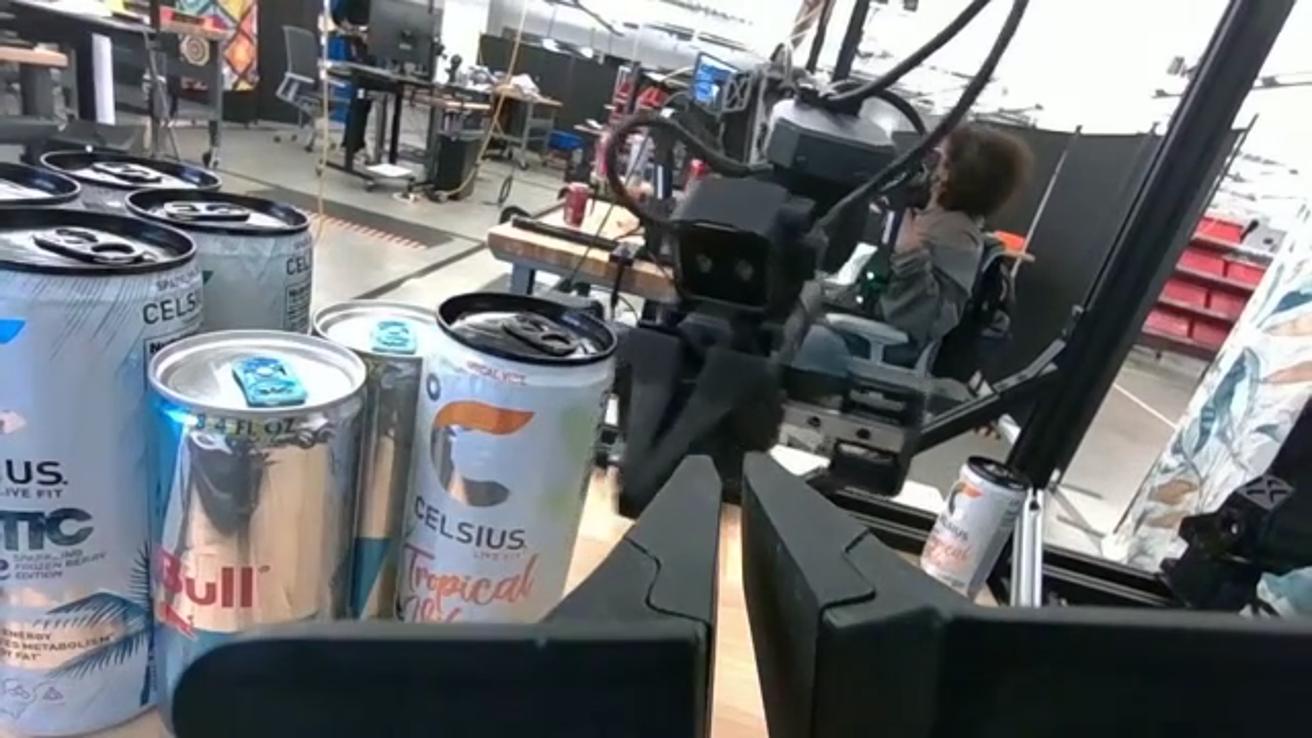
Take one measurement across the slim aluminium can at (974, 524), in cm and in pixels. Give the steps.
Actual size ≈ 5.5 cm
Edge pixels: (944, 509), (1004, 539)
Size in the image = √((1004 − 944)² + (539 − 509)²) = 67 px
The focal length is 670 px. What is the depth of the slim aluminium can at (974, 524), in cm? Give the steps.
Distance from the camera = focal length × actual size / size in the image = 670 × 5.5 / 67 = 55.0 cm
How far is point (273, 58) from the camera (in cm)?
530.1
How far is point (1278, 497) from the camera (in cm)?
64.3
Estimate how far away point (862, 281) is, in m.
2.002
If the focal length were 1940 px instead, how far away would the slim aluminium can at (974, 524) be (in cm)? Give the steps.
Distance from the camera = focal length × actual size / size in the image = 1940 × 5.5 / 67 = 159.3 cm
